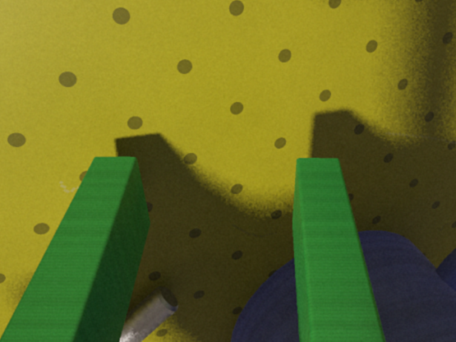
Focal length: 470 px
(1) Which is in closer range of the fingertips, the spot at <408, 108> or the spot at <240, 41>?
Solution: The spot at <240, 41>
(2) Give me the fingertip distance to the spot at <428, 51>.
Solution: 72 millimeters
